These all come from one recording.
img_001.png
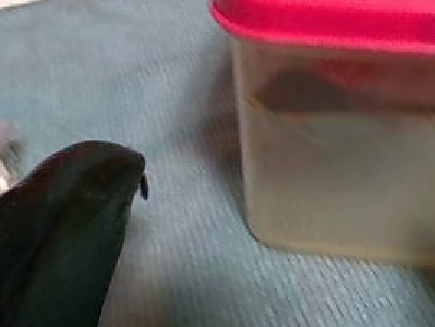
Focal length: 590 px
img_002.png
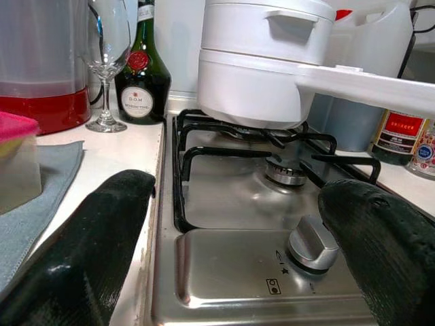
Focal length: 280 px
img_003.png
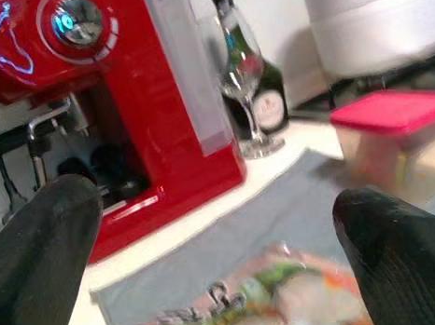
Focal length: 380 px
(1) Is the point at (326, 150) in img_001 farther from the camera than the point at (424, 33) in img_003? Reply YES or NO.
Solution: NO.
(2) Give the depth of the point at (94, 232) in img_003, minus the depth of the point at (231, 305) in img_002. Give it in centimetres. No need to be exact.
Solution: -5 cm.
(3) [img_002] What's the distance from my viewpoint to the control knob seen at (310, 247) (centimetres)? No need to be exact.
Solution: 18 cm.
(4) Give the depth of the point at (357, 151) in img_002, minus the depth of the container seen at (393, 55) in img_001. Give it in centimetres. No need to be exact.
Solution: 44 cm.
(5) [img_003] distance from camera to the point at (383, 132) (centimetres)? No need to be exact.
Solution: 28 cm.
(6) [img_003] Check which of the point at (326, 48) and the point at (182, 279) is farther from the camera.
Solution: The point at (326, 48).
